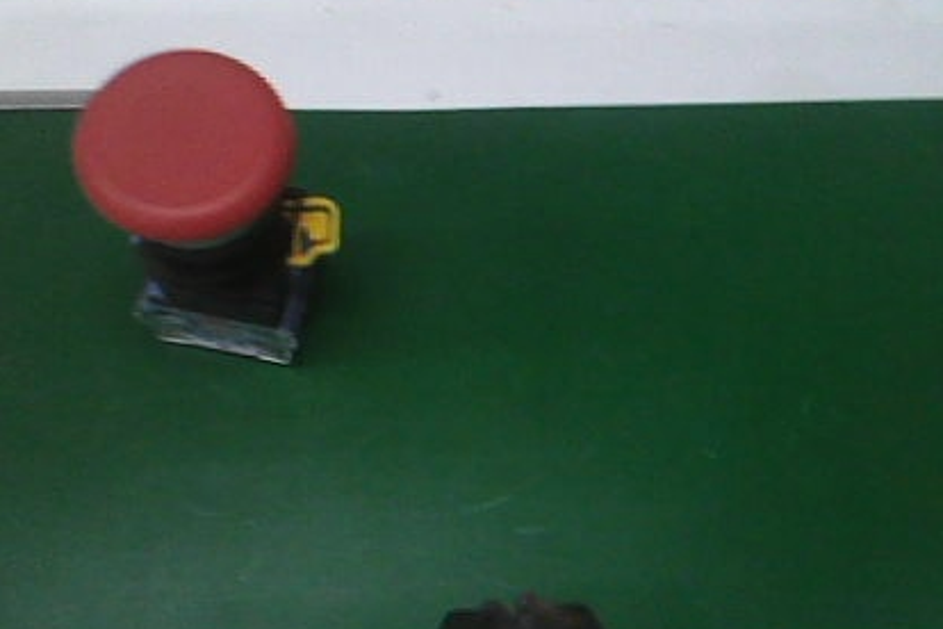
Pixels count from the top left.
will need to grip the red button near (185, 140), how wide is it
4.0 centimeters.

